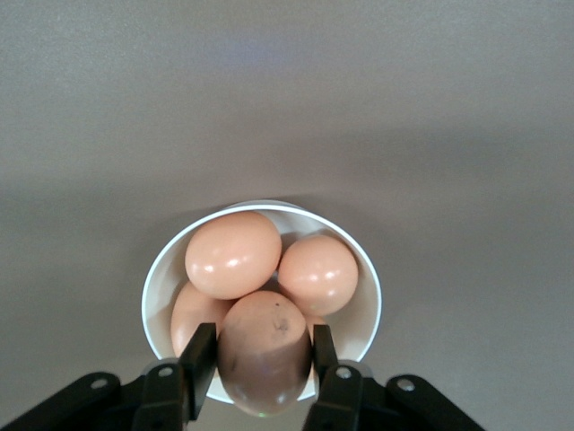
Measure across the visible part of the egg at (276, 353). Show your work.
Actual span: about 3.8 cm
Endpoints: (218, 353), (309, 353)
Span in the image = 309 - 218 = 91 px
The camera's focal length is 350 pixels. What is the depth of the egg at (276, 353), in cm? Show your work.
Depth = focal length * actual span / span in the image = 350 * 3.8 / 91 = 14.6 cm
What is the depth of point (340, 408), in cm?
9.3
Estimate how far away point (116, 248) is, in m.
0.204
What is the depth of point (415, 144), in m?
0.194
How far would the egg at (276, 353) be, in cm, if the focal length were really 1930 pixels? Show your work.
Depth = focal length * actual span / span in the image = 1930 * 3.8 / 91 = 80.6 cm
